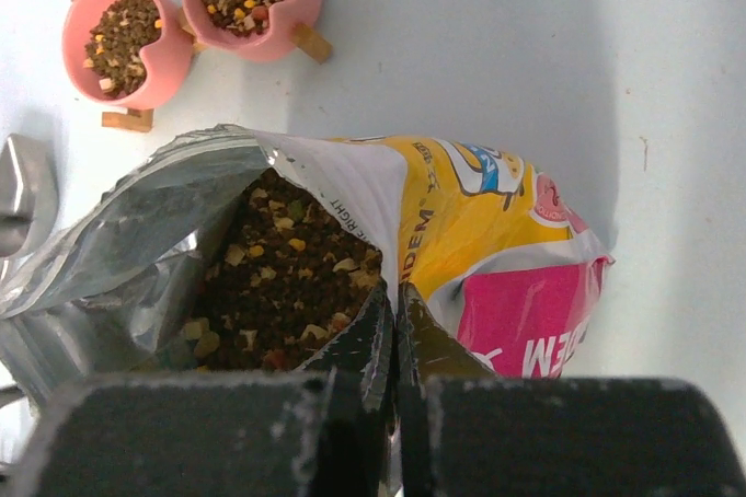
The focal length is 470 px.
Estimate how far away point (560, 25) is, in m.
0.39
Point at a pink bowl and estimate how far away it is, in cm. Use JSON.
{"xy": [167, 54], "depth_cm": 44.1}
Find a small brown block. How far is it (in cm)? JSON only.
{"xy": [308, 39], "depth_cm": 40.9}
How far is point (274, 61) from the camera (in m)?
0.47
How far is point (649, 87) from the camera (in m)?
0.38
